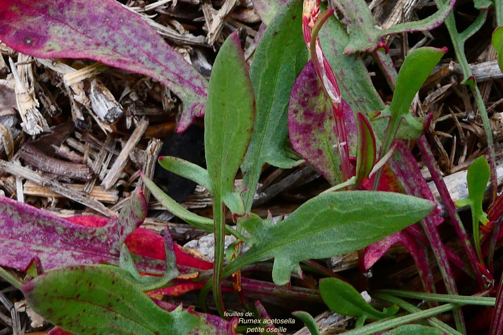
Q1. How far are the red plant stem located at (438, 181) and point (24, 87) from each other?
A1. 8.9 centimeters

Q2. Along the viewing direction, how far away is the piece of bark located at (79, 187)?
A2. Estimated at 14.7 centimeters.

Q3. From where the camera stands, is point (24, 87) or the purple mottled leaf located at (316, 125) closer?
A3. The closer one is the purple mottled leaf located at (316, 125).

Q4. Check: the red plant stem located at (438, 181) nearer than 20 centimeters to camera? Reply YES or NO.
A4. YES.

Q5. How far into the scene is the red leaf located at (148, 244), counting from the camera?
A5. Approximately 13.0 centimeters.

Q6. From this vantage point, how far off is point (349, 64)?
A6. Close to 13.1 centimeters.

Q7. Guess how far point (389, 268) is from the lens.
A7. Maybe 14.6 centimeters.

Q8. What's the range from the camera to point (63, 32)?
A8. 12.9 centimeters, roughly.

